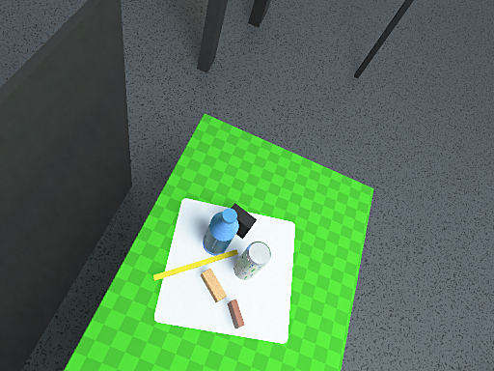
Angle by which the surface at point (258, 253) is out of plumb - 90 degrees
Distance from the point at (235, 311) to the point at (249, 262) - 0.121 m
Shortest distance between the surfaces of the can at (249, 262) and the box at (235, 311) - 0.054 m
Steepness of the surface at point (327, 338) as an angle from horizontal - 0 degrees
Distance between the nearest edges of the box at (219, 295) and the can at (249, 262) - 0.048 m
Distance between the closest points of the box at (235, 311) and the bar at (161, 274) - 0.099 m
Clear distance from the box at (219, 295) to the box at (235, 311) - 0.014 m
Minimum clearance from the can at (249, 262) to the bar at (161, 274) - 0.013 m
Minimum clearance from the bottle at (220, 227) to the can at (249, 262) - 0.036 m
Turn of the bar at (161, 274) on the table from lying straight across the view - 22 degrees
